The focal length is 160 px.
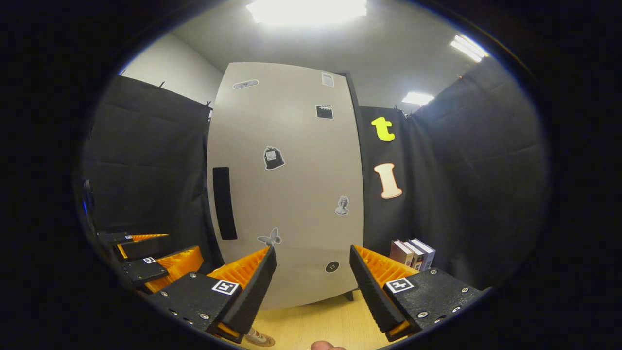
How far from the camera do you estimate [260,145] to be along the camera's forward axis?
30.6 cm

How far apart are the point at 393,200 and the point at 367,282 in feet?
3.395

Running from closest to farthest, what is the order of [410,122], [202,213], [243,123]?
1. [243,123]
2. [202,213]
3. [410,122]

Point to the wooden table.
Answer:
(320, 321)

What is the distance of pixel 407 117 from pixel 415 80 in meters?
1.550

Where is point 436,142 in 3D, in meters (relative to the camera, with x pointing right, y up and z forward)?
(0.871, 0.286, 0.808)

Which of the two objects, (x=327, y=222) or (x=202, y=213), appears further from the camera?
(x=202, y=213)

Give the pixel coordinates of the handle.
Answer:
(223,204)

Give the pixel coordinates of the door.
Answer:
[291,184]

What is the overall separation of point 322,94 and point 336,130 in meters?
0.115

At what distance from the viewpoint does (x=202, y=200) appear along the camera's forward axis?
33.88 inches

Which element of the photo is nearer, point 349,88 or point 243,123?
point 243,123

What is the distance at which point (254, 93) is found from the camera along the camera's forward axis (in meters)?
0.296

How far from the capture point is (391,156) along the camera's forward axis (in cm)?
107.4

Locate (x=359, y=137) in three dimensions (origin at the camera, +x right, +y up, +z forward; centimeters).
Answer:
(11.8, 11.7, 36.6)

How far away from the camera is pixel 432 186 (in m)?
0.831

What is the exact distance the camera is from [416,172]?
3.169ft

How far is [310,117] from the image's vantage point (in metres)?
0.318

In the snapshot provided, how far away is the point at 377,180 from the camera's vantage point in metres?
1.010

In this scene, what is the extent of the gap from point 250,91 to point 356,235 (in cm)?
47.2
